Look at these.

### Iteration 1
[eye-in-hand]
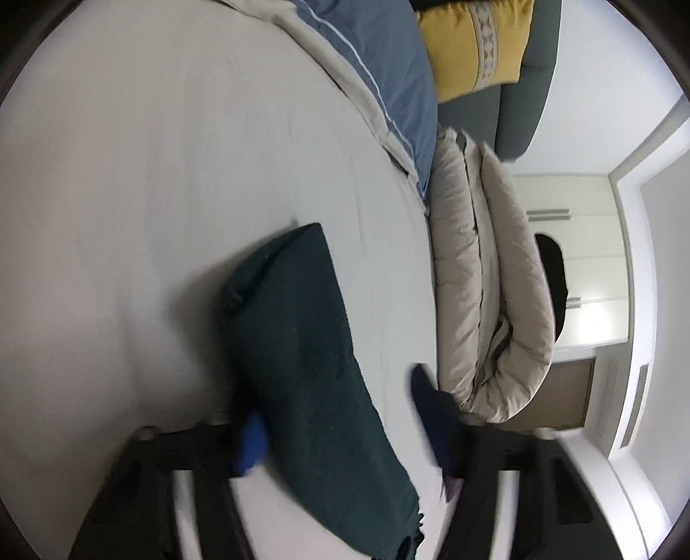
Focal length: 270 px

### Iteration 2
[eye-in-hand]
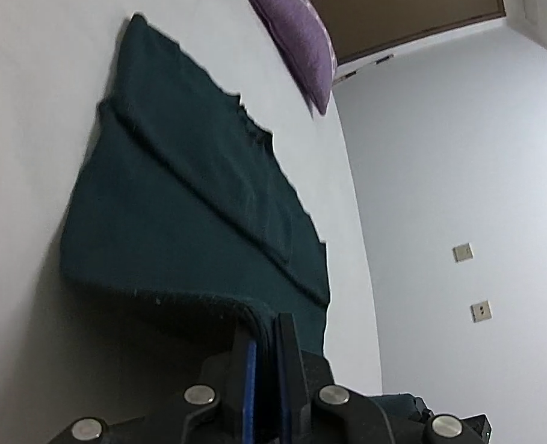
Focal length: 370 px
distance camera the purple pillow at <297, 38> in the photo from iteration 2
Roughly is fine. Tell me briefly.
Roughly 934 millimetres.
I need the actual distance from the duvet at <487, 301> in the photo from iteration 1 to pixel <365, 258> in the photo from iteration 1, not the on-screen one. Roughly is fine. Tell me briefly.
Looks like 570 millimetres.
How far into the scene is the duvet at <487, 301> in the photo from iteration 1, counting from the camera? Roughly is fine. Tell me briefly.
Close to 666 millimetres.
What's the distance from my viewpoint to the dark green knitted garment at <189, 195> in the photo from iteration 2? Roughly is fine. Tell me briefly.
Close to 365 millimetres.
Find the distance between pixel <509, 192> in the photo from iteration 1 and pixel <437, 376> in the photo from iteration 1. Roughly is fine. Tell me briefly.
It comes to 580 millimetres.
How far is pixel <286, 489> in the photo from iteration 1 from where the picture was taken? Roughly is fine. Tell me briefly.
I'd estimate 117 millimetres.
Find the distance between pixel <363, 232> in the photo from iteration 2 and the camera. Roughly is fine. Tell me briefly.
Roughly 2022 millimetres from the viewpoint.
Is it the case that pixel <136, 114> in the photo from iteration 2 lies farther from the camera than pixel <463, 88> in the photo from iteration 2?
No
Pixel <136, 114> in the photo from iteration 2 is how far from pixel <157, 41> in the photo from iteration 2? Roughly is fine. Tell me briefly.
Around 129 millimetres, point to point.
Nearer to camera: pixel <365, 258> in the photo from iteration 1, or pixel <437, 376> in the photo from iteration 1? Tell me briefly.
Should be pixel <365, 258> in the photo from iteration 1.
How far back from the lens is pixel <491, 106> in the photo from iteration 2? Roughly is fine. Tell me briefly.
Approximately 2068 millimetres.
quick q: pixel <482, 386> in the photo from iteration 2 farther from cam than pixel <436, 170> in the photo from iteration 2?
No
